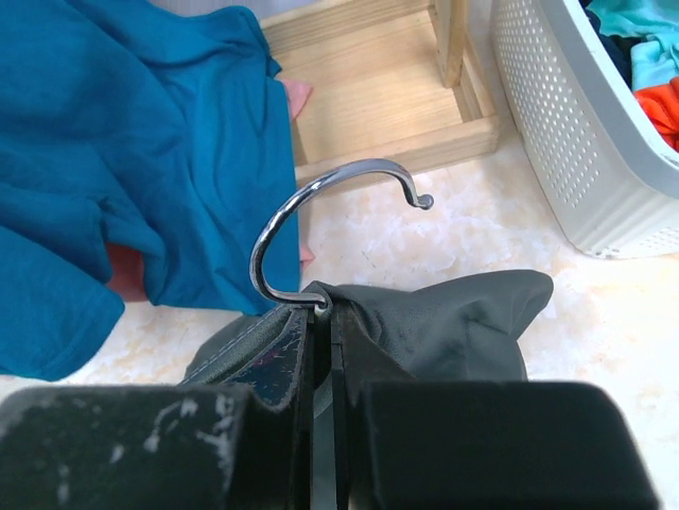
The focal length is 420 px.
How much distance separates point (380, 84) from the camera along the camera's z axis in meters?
0.51

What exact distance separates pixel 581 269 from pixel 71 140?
1.651ft

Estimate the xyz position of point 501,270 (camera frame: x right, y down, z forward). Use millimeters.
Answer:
(165, 12, 422)

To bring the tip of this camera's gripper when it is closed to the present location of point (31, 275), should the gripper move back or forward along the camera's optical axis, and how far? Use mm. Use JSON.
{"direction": "forward", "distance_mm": 97}

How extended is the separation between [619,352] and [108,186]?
496 millimetres

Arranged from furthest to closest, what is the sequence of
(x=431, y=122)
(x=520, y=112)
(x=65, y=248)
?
(x=431, y=122) → (x=520, y=112) → (x=65, y=248)

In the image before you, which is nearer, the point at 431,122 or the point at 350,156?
the point at 350,156

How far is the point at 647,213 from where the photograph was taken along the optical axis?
284 mm

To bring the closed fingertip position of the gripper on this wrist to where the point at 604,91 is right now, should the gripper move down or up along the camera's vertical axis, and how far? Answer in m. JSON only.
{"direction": "up", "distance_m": 0.123}

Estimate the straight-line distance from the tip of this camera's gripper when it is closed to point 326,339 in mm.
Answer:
36

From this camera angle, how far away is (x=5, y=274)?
9.23 inches

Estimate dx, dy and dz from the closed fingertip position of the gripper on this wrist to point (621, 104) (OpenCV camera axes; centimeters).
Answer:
(17.0, -11.1, 9.3)

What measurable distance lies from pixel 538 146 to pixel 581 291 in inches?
5.80

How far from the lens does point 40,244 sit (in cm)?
27.4

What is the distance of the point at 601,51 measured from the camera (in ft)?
0.84

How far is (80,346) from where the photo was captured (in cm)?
27.0

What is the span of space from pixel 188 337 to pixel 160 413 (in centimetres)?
47.2

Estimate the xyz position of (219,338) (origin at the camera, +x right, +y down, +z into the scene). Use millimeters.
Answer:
(-132, 87, 454)

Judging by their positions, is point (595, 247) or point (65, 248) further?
point (595, 247)

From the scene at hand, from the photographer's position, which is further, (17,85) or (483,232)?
(483,232)

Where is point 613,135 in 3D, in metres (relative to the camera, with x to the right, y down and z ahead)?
(0.172, -0.077, 0.257)

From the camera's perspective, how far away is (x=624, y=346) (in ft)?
1.24

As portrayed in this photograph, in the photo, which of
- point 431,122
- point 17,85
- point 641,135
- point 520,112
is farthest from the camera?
point 431,122

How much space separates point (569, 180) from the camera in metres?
0.36

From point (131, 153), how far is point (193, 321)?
0.641 ft

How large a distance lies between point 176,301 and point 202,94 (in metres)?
0.23

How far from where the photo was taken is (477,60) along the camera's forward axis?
432 millimetres
